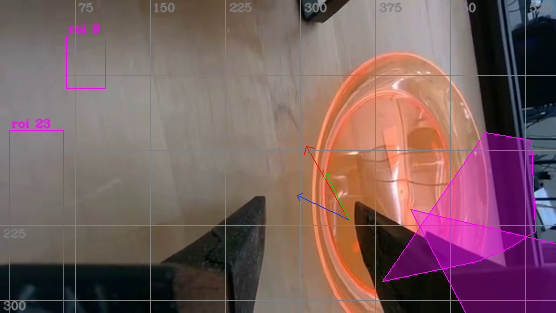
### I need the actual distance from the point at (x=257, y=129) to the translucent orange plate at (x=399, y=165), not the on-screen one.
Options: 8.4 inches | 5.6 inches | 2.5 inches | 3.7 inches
3.7 inches

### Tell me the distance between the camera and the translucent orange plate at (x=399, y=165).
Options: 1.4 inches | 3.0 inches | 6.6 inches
6.6 inches

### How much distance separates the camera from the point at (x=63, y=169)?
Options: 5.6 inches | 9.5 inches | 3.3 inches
3.3 inches

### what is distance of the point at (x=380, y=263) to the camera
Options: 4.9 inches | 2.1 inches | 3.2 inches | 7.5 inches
3.2 inches

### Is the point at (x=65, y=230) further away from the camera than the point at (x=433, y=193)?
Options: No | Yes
No

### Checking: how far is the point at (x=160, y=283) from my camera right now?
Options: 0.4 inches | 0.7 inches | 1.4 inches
1.4 inches

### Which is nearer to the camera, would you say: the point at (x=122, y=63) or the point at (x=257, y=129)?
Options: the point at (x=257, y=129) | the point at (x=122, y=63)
the point at (x=122, y=63)

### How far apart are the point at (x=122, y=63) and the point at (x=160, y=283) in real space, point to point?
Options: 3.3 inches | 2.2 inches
3.3 inches

